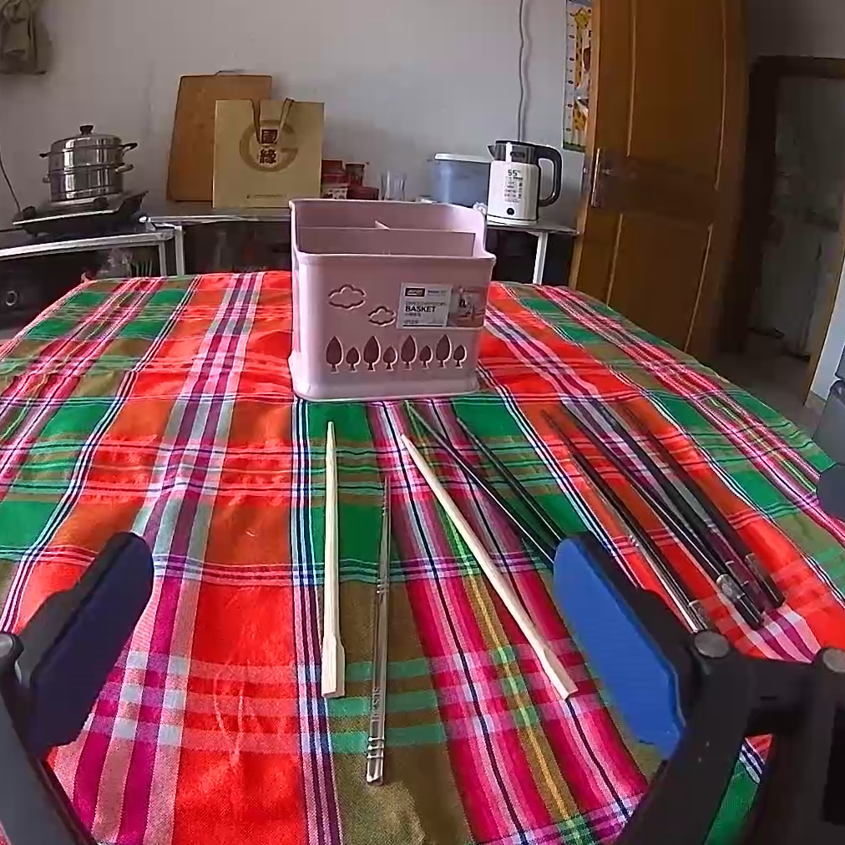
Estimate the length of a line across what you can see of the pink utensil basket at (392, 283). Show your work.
Real span ≈ 14.3 cm
Opposite edges: (293, 300), (485, 301)
Span in the image = √((485 − 293)² + (301 − 300)²) = 192 px
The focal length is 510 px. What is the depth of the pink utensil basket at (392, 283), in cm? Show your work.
Distance from the camera = focal length × real span / span in the image = 510 × 14.3 / 192 = 38.0 cm
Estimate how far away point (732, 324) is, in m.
2.675
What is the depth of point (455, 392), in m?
0.401
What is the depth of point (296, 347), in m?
0.418
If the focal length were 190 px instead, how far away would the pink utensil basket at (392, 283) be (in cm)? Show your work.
Distance from the camera = focal length × real span / span in the image = 190 × 14.3 / 192 = 14.2 cm
